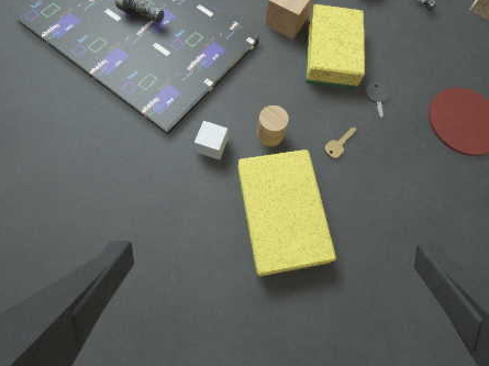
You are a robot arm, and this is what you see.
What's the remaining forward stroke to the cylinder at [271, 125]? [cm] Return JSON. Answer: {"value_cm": 24.6}
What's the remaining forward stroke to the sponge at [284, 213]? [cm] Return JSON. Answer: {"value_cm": 20.2}
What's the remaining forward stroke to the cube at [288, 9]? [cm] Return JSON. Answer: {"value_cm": 33.9}
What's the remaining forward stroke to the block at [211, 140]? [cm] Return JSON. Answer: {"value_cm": 24.3}
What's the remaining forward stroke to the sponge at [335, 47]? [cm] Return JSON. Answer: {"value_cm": 32.5}
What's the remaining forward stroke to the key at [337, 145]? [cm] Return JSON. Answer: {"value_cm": 27.8}
